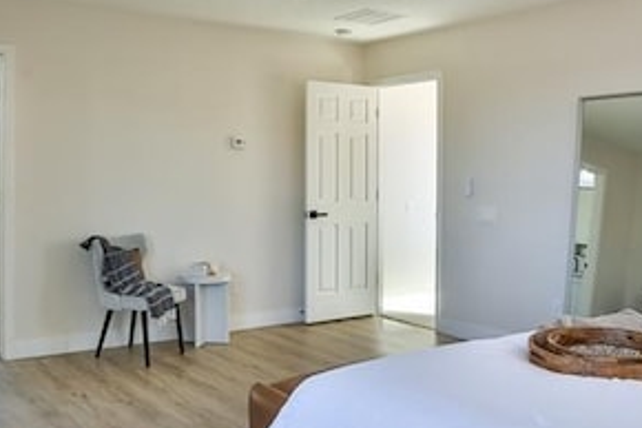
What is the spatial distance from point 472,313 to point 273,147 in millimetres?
2128

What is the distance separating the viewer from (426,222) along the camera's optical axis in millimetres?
7667

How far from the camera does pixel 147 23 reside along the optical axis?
532 centimetres

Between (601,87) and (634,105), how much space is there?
0.26 metres

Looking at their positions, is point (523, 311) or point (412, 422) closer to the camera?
point (412, 422)

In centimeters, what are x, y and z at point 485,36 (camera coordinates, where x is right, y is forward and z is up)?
(126, 554, 137)

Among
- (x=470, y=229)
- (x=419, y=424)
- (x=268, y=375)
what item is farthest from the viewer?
(x=470, y=229)

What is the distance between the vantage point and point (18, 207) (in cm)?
484

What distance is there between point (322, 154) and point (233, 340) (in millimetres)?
1764

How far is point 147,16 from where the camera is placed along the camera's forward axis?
17.4 ft

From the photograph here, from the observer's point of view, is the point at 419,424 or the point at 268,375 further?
the point at 268,375

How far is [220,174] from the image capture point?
5.79 m

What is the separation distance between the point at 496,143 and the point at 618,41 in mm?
1136

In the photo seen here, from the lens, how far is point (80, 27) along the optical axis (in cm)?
501

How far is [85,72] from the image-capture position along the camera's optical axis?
16.6 feet

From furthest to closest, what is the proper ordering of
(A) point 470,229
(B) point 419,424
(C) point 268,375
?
(A) point 470,229
(C) point 268,375
(B) point 419,424

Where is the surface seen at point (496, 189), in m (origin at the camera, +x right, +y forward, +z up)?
(1.32, 5.49, 0.19)

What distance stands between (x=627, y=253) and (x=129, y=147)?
11.6 feet

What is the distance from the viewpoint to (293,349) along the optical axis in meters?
5.33

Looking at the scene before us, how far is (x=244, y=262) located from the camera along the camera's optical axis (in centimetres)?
597

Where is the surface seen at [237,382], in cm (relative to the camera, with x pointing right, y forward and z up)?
(-52, 444, -104)

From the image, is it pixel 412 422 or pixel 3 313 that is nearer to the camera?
pixel 412 422

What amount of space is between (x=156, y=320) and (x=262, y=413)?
2759mm
